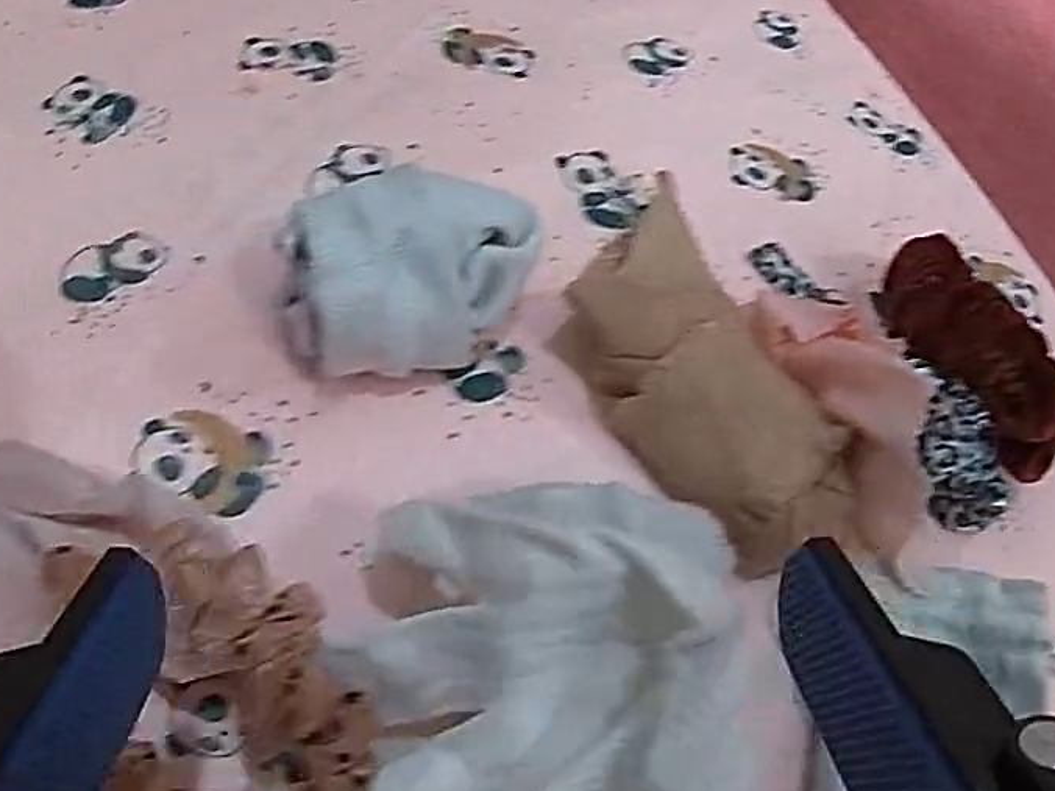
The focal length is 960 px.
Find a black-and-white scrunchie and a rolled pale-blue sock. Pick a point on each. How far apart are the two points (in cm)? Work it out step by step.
Black-and-white scrunchie: at (969, 464), depth ≈ 23.9 cm
Rolled pale-blue sock: at (408, 276), depth ≈ 23.2 cm
Offset across the image ≈ 16.2 cm
Depth offset = 23.9 - 23.2 = 0.7 cm
Straight-line distance = √(offset across the image² + depth offset²) = √(16.2² + 0.7²) = 16.2 cm
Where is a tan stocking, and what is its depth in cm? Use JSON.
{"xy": [704, 386], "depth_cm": 24.4}
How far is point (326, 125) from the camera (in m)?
0.313
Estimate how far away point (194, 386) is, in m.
0.244
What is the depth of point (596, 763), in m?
0.164
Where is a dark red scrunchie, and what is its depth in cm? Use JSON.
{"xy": [985, 354], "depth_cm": 24.1}
